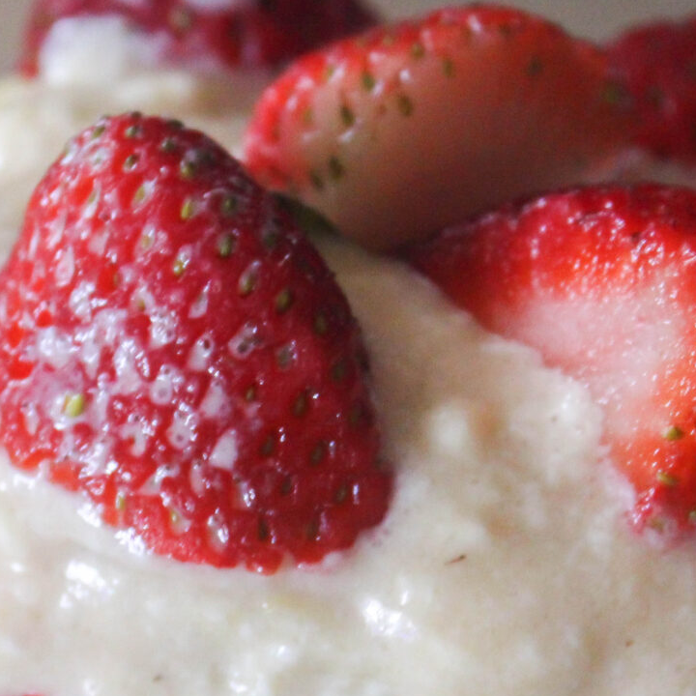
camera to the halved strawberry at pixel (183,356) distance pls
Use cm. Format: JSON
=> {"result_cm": 18.1}
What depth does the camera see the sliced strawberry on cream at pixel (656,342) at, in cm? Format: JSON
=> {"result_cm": 18.3}
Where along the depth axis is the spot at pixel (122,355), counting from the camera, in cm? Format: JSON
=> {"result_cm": 18.3}
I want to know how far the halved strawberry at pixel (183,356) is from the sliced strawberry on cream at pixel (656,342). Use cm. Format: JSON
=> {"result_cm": 3.1}
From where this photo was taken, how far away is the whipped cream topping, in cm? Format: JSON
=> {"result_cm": 18.2}
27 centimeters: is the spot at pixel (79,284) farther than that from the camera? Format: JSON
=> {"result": false}
